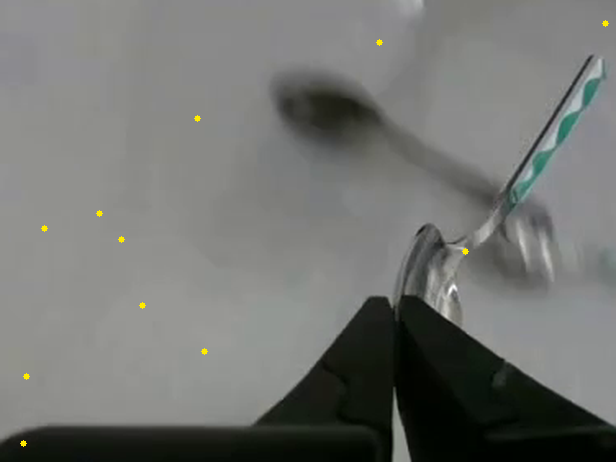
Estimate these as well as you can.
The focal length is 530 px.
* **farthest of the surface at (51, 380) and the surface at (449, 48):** The surface at (449, 48)
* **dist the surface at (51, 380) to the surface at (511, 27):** 38.7 centimeters
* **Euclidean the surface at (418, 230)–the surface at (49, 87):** 17.9 centimeters
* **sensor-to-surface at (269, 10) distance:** 31.4 centimeters
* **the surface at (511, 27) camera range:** 39.8 centimeters
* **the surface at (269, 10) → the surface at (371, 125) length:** 9.6 centimeters
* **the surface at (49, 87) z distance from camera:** 23.6 centimeters
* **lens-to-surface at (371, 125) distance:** 28.8 centimeters
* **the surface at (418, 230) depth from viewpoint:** 25.9 centimeters
